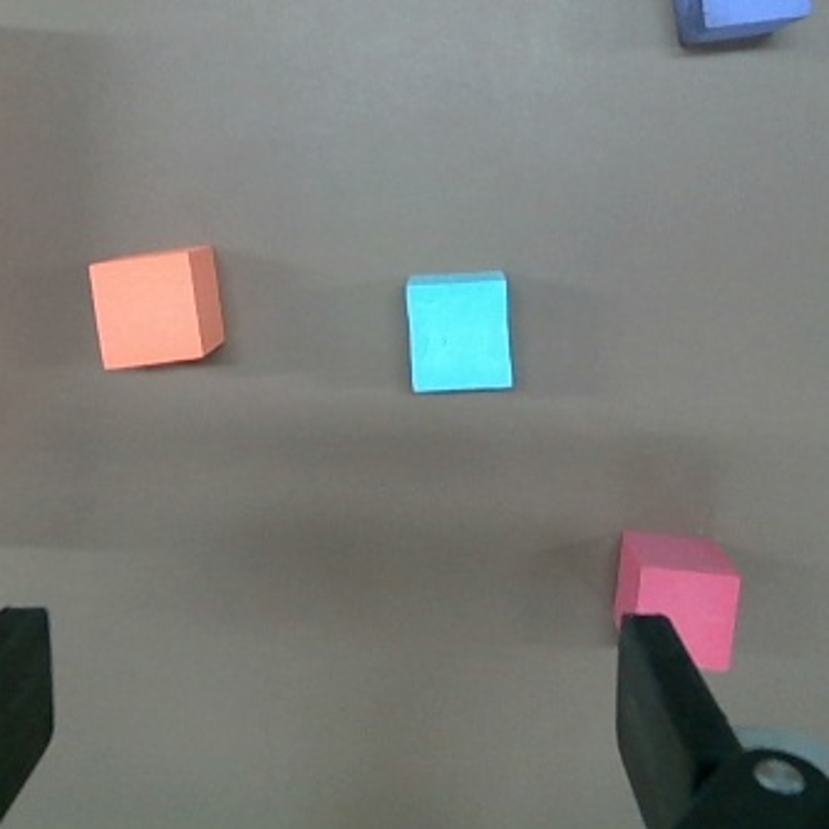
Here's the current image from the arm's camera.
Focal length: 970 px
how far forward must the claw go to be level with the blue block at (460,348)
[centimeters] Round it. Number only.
38
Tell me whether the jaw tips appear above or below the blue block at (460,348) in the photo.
below
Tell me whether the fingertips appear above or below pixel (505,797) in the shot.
above
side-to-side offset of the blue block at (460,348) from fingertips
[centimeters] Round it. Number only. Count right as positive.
4
